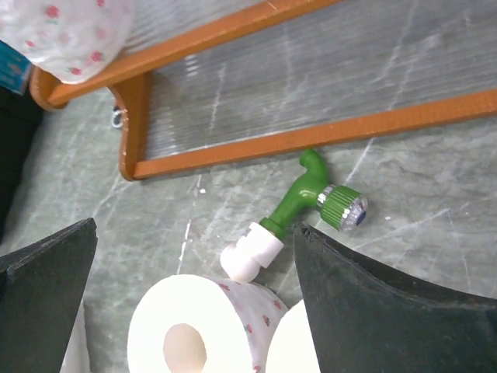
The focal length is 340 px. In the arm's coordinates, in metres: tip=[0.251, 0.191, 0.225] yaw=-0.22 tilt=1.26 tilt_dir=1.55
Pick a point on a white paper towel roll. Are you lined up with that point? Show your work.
White paper towel roll: pixel (206, 318)
Spot straight below the gripper: (316, 267)
Error right in the picture ~ -0.054 m
Error up in the picture ~ -0.044 m
Picture right, in the arm's axes = (cos(yaw), sin(yaw)) = (cos(-0.22), sin(-0.22)) = (0.976, -0.218)
Picture up, in the arm's axes = (-sin(yaw), cos(yaw)) = (0.218, 0.976)
Move = error right * picture right + error up * picture up = -0.054 * (0.976, -0.218) + (-0.044) * (0.218, 0.976) = (-0.062, -0.031) m
New position = tip + move = (0.251, 0.191) + (-0.062, -0.031) = (0.189, 0.160) m
Distance to move = sqrt((-0.062)**2 + (-0.031)**2) = 0.069 m
Lined up (within 0.02 m)? 0.069 >= 0.02, so no
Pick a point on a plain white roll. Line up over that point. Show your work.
Plain white roll: pixel (291, 355)
Spot straight below the gripper: (316, 267)
Error right in the picture ~ 0.006 m, ignoring height (the point only appears left of the landing spot because of the viewpoint)
Error up in the picture ~ -0.063 m
Picture right, in the arm's axes = (cos(yaw), sin(yaw)) = (cos(-0.22), sin(-0.22)) = (0.976, -0.218)
Picture up, in the arm's axes = (-sin(yaw), cos(yaw)) = (0.218, 0.976)
Move = error right * picture right + error up * picture up = 0.006 * (0.976, -0.218) + (-0.063) * (0.218, 0.976) = (-0.008, -0.063) m
New position = tip + move = (0.251, 0.191) + (-0.008, -0.063) = (0.243, 0.128) m
Distance to move = sqrt((-0.008)**2 + (-0.063)**2) = 0.064 m
Lined up before the move (within 0.02 m)? 0.064 >= 0.02, so no
